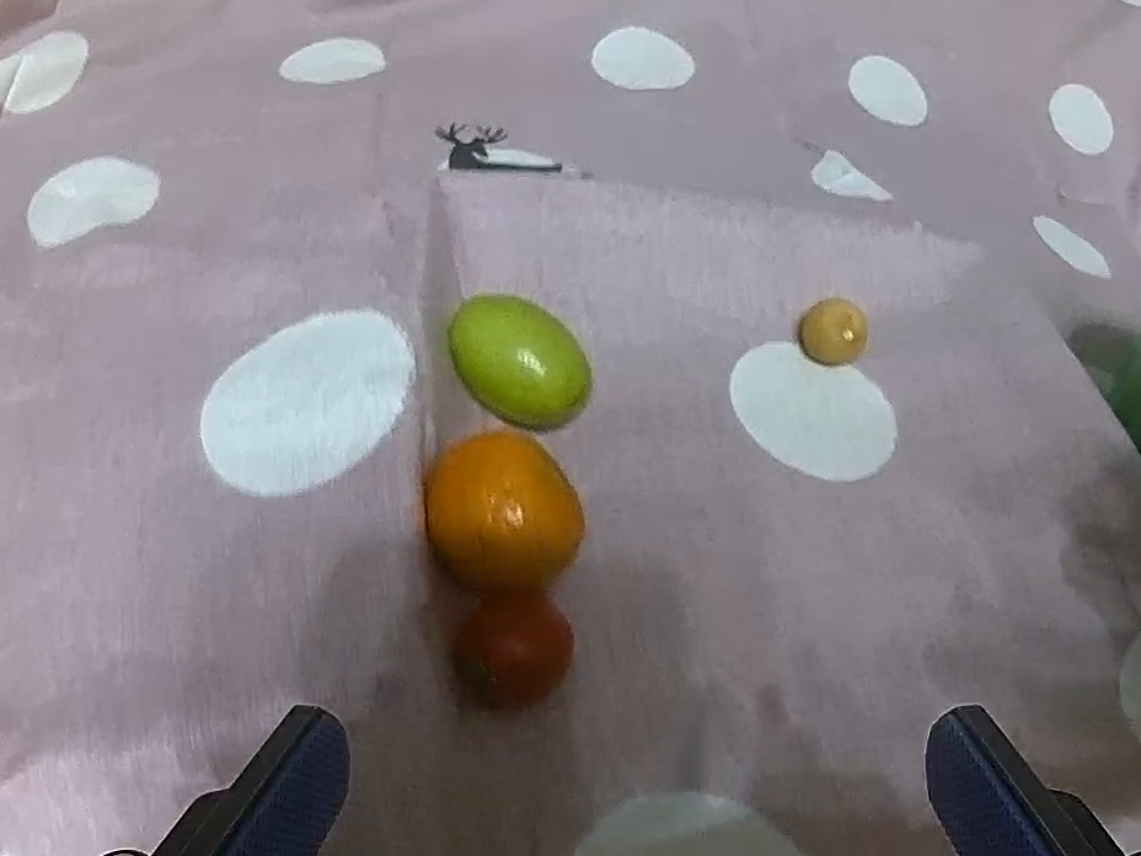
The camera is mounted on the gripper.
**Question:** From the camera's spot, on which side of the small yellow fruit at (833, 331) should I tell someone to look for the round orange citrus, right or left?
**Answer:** left

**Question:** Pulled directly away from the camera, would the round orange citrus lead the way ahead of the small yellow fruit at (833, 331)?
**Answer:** no

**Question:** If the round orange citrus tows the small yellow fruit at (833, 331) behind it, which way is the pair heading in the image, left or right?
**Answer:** left

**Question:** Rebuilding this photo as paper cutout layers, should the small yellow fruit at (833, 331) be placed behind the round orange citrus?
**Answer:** yes

